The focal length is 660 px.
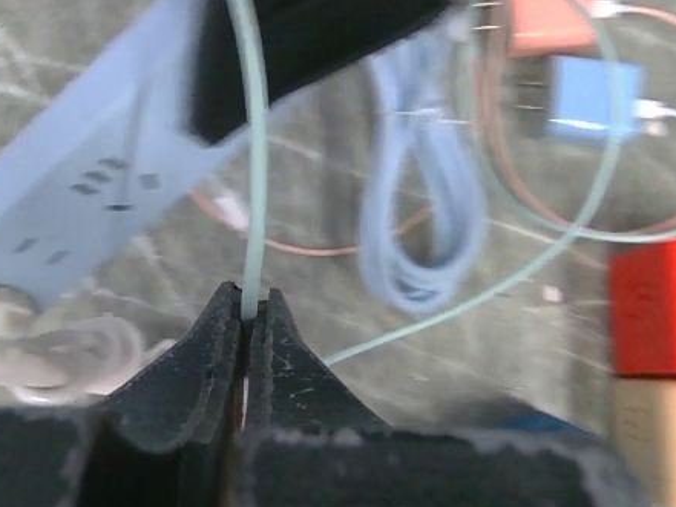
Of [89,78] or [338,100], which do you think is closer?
[89,78]

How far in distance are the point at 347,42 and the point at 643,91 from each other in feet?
0.842

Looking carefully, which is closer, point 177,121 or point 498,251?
point 177,121

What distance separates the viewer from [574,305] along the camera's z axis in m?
0.358

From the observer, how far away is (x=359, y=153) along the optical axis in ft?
1.154

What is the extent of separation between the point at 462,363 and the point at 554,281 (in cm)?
6.5

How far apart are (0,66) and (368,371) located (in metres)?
0.253

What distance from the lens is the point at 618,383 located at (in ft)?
1.137

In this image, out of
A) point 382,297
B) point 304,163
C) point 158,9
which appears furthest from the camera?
point 304,163

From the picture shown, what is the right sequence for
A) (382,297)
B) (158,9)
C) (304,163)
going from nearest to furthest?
1. (158,9)
2. (382,297)
3. (304,163)

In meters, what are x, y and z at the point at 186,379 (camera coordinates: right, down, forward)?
(-0.021, 0.017, 0.090)

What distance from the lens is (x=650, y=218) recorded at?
0.365m

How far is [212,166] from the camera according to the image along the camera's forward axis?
20.4 cm

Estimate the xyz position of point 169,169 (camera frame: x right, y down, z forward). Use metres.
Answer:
(-0.052, -0.026, 0.198)

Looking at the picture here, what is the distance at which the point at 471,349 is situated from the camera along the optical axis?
35.2 cm

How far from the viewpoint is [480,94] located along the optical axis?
359mm

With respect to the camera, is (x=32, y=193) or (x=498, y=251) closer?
(x=32, y=193)

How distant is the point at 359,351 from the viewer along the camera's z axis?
1.136ft

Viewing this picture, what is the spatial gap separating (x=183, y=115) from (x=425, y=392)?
217 millimetres

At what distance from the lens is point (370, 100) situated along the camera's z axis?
353 mm

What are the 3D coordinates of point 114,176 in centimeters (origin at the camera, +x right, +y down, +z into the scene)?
(-6.7, -2.3, 19.1)

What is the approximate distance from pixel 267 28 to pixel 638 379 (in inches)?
10.52
